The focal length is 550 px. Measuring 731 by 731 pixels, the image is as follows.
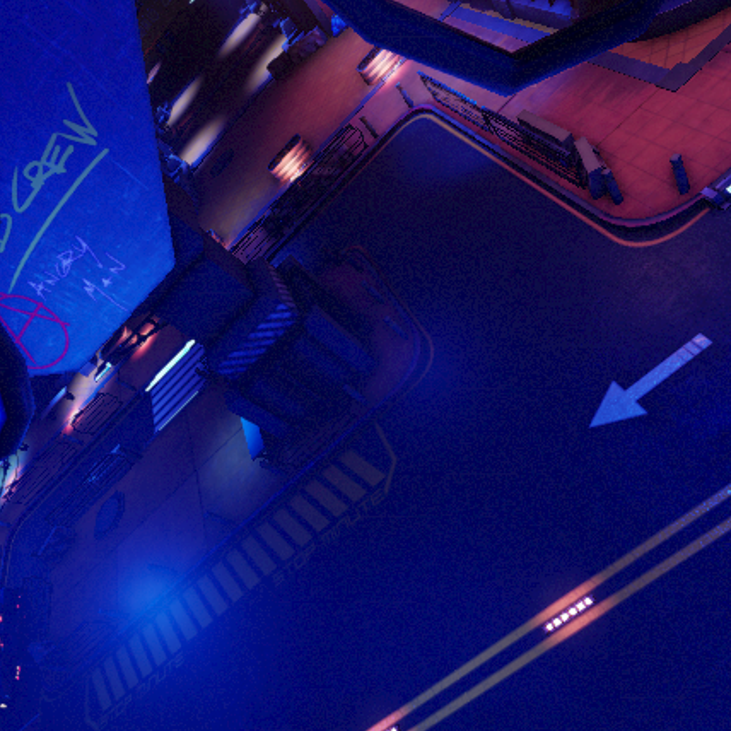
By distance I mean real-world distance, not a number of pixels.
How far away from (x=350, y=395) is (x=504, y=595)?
7235 millimetres

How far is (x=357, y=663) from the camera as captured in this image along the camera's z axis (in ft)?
41.0

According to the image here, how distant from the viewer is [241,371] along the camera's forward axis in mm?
16427

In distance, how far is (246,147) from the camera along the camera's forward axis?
34.5 m

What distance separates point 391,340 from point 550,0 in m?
12.7

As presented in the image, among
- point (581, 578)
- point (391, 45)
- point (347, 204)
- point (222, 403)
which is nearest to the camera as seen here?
point (391, 45)

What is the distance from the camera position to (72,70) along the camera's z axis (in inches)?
347

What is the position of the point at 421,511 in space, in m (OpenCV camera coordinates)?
(1.43, 3.79, 13.63)

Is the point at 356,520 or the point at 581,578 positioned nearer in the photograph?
the point at 581,578

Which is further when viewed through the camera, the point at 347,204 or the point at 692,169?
the point at 347,204

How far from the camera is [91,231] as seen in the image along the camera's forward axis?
10.1 m

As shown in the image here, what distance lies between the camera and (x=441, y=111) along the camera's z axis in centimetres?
2234

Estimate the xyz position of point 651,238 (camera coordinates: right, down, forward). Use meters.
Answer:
(6.96, -3.00, 13.59)

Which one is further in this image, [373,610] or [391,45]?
[373,610]

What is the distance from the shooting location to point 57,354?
440 inches

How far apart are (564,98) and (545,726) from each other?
17513 millimetres

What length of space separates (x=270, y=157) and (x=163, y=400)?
14559mm

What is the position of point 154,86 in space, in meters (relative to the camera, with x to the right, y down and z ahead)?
(-21.98, -28.66, 61.52)

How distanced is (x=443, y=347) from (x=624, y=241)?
17.6 ft

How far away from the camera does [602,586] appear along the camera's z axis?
10113 millimetres

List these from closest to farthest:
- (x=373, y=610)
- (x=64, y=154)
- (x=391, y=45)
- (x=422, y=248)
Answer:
(x=391, y=45) → (x=64, y=154) → (x=373, y=610) → (x=422, y=248)

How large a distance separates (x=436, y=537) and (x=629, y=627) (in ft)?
15.5

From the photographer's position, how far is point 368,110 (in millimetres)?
26507
